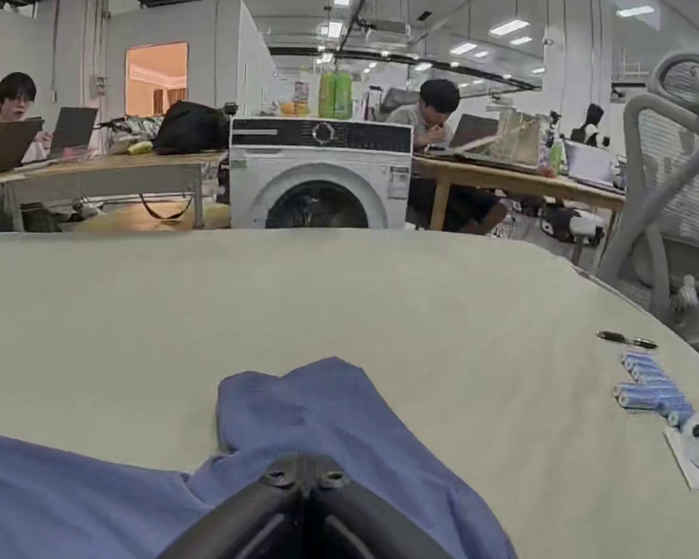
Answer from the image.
The distance between the lens and the point at <425, 117> is 193 cm.
Relative to the camera, the point at <581, 139> sits at a depth of 325 cm.
Comparing how far the point at <122, 486> and the point at <537, 173> are from the camera, the nearer is the point at <122, 486>.
Of the point at <504, 350> and the point at <368, 467>, the one sitting further away is the point at <504, 350>.
As the crow flies, the point at <581, 139> to the point at <504, 350> is 398 cm.
The distance between the lens and the point at <69, 80> is 391 cm.
